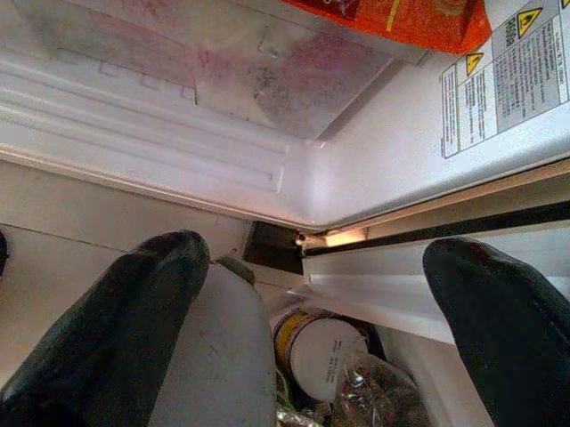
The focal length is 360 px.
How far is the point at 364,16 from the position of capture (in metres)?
0.176

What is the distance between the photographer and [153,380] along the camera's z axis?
74 millimetres

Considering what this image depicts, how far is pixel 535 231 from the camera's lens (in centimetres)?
13.7

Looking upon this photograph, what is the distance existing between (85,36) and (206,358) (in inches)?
13.55

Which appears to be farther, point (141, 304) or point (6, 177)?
point (6, 177)

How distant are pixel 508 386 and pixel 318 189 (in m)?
0.338

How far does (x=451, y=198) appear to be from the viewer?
19.8 cm

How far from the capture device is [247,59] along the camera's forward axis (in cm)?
27.6

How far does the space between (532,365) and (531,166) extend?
0.109 m

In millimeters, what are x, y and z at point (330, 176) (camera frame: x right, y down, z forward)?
(48, -35, 383)

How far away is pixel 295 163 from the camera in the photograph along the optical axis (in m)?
0.409

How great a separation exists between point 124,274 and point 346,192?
28.8 cm

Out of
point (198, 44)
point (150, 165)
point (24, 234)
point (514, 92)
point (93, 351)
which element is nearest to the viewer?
point (93, 351)

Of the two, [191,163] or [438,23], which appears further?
[191,163]

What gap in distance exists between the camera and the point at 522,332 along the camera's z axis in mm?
68

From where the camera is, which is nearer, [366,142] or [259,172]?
[366,142]

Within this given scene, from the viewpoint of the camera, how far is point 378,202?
0.910ft

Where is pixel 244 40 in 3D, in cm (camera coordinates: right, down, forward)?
(-2.9, -11.9, 25.3)

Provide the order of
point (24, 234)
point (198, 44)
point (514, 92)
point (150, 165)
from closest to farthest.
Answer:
point (514, 92)
point (198, 44)
point (150, 165)
point (24, 234)

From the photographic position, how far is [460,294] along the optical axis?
0.088m

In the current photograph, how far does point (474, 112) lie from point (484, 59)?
0.025 meters

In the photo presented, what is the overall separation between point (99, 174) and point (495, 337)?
0.372 metres

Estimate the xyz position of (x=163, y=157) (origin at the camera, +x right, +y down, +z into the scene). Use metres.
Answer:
(-0.128, -0.055, 0.380)
